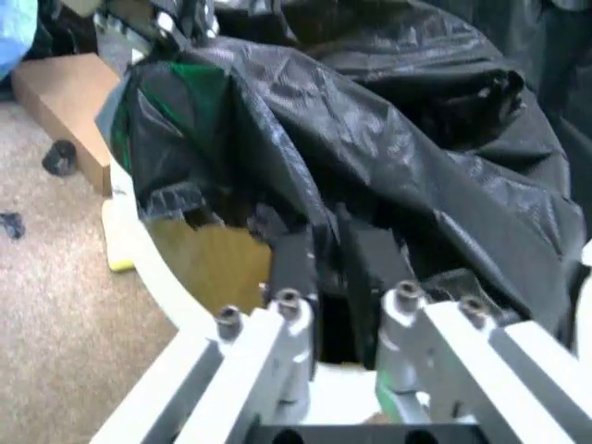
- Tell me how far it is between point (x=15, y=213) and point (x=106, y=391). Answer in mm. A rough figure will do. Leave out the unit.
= 289
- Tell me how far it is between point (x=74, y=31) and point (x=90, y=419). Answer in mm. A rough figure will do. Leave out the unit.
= 734
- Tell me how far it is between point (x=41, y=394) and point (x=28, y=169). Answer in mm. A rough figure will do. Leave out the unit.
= 337
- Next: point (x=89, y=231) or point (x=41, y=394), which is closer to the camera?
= point (x=41, y=394)
